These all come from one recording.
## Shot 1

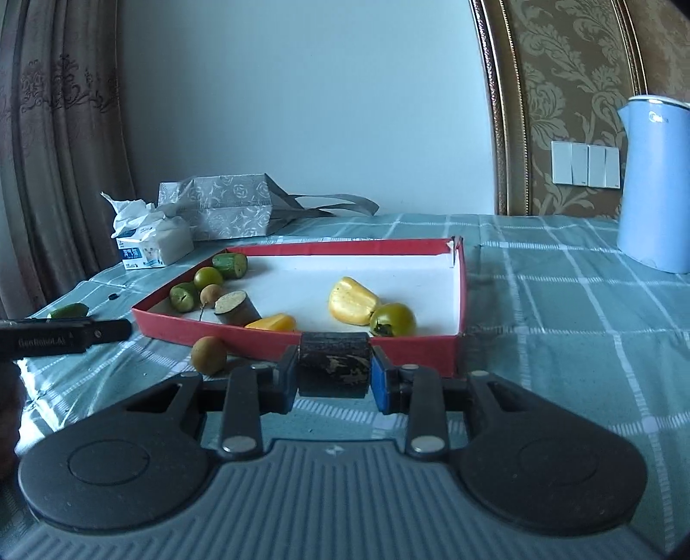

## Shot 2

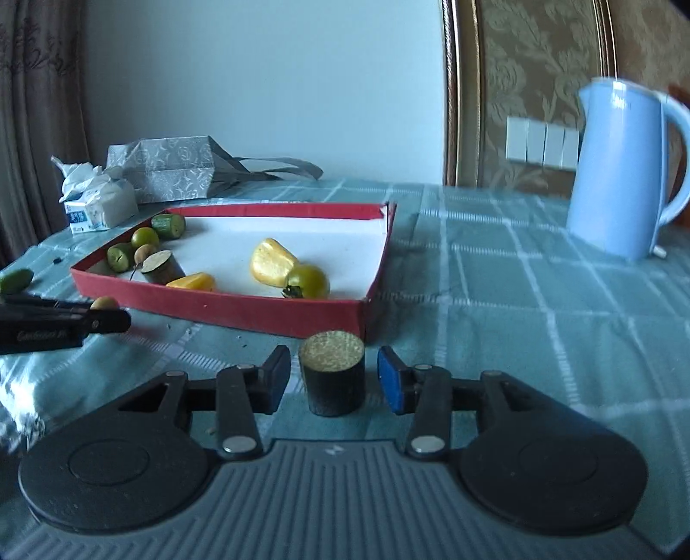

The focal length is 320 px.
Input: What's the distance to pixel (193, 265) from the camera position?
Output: 32.1 cm
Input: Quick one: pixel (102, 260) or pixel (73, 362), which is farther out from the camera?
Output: pixel (102, 260)
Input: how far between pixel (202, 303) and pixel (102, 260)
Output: 20.2 cm
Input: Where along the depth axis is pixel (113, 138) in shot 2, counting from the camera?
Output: 88.7 cm
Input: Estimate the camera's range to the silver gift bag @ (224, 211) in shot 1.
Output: 59.4 cm
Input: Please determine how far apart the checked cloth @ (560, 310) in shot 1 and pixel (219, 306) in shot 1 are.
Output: 31.5 cm
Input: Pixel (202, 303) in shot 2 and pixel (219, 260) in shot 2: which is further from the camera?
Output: pixel (219, 260) in shot 2
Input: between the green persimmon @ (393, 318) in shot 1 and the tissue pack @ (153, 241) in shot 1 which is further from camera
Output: the tissue pack
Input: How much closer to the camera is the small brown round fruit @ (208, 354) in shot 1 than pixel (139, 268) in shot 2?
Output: 9.0 cm
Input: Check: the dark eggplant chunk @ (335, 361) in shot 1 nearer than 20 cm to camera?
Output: yes
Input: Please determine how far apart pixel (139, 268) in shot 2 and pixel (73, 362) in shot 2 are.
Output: 15.2 cm
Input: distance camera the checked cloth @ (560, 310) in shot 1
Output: 24.1 cm
